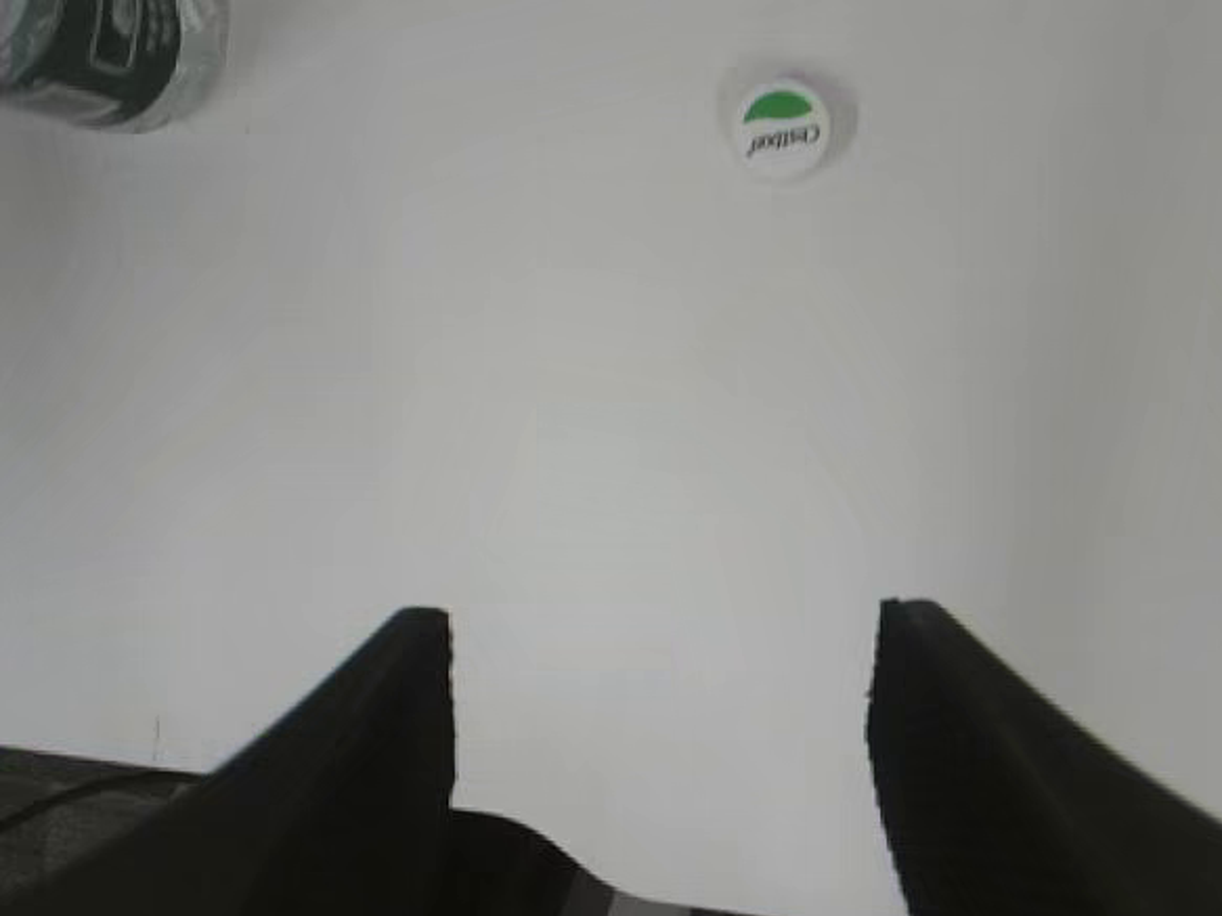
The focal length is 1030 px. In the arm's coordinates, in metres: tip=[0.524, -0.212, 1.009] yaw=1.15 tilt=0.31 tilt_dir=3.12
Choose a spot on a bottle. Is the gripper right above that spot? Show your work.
Bottle: pixel (99, 63)
Going straight down, the gripper lands at: (736, 442)
Offset right in the picture ≈ -0.180 m
Offset up in the picture ≈ 0.113 m
Picture right, in the arm's axes = (cos(yaw), sin(yaw)) = (cos(1.15), sin(1.15)) = (0.408, 0.913)
Picture up, in the arm's axes = (-sin(yaw), cos(yaw)) = (-0.913, 0.408)
Move = offset right · picture right + offset up · picture up = -0.180 · (0.408, 0.913) + 0.113 · (-0.913, 0.408) = (-0.177, -0.118) m
Target = tip + move = (0.524, -0.212) + (-0.177, -0.118) = (0.347, -0.330) m
Length of the move = √((-0.177)² + (-0.118)²) = 0.213 m
Lined up (within 0.02 m)? 0.213 ≥ 0.02, so no
